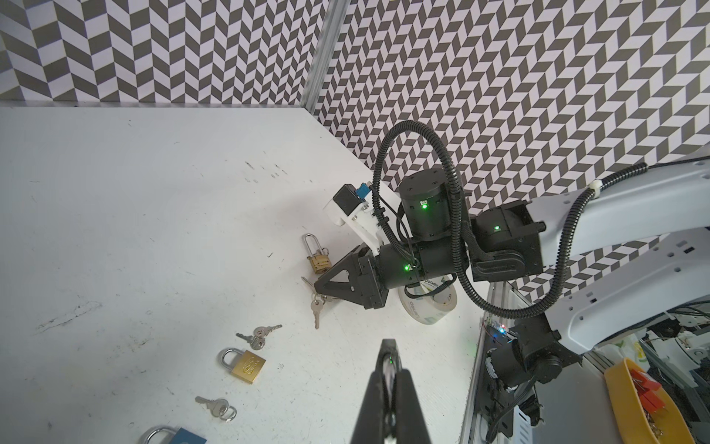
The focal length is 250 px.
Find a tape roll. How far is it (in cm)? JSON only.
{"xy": [427, 309], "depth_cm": 42.4}
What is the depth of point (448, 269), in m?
0.292
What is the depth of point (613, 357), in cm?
67.0
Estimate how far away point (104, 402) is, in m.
0.205
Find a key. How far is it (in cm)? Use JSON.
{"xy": [262, 330], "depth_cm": 29.7}
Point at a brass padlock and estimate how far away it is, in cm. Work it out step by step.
Position in the image: (250, 364)
Edges: (221, 353), (259, 372)
Span in the image = √((259 − 221)² + (372 − 353)²) = 42 px
Real span ≈ 4.5 cm
Distance from the camera = focal length × real span ÷ span in the image = 250 × 4.5 ÷ 42 = 26.8 cm
